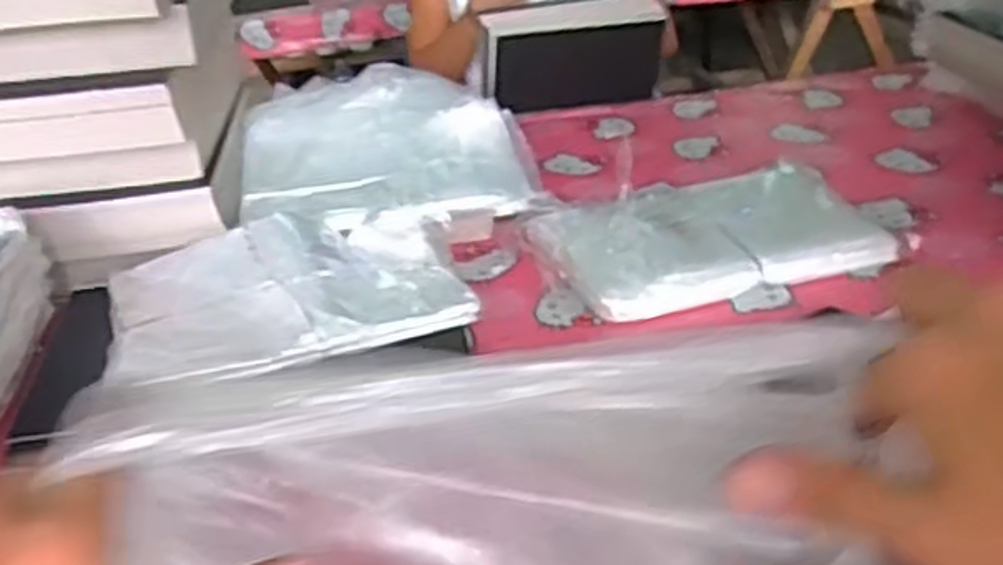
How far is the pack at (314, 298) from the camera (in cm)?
93.5
